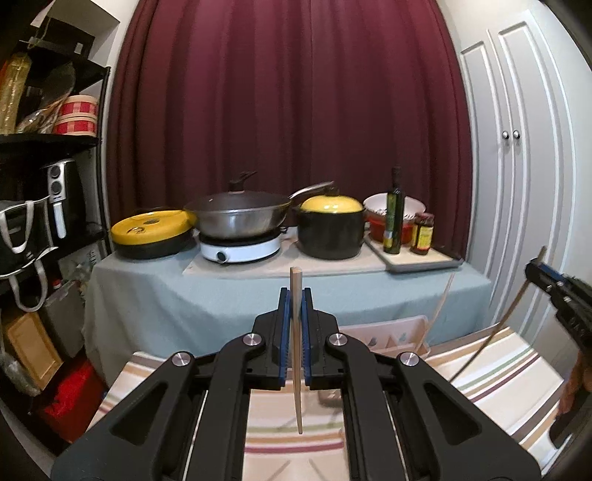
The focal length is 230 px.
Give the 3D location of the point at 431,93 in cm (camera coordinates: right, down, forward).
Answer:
(63.8, -68.9, 76.5)

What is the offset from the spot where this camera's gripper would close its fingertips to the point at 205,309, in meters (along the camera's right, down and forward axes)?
(-0.221, 0.136, 0.376)

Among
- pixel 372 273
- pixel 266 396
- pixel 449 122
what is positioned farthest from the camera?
pixel 449 122

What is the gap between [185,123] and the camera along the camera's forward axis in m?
0.823

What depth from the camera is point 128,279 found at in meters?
0.499

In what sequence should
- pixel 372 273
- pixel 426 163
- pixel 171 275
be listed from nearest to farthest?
1. pixel 171 275
2. pixel 372 273
3. pixel 426 163

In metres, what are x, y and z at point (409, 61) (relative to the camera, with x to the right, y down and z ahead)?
(0.551, -0.872, 0.754)

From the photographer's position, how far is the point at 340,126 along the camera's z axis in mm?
888

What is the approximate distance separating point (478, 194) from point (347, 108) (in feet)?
2.546

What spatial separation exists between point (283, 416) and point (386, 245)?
554 mm

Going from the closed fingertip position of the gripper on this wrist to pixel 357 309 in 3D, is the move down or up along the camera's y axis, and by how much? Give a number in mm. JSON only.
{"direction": "down", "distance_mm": 132}

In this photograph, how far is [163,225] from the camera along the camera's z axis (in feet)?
1.968

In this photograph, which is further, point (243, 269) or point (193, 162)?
point (193, 162)

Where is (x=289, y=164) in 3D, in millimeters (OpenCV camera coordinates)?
(-32, -341, 991)

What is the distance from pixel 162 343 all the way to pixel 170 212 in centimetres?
46.9

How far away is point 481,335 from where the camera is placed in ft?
1.396

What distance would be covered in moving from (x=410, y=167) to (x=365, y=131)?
0.269 metres

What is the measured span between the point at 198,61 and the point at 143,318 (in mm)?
1063

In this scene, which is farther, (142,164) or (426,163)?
(426,163)

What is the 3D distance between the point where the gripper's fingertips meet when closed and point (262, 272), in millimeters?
486

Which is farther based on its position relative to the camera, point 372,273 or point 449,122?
point 449,122

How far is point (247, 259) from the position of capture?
0.608 metres

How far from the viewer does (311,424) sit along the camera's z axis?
11.26 inches

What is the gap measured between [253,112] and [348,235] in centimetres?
67.0

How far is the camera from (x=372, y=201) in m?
0.830

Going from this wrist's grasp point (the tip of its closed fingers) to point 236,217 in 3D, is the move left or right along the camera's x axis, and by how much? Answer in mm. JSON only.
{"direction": "left", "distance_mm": 147}

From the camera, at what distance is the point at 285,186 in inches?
39.69
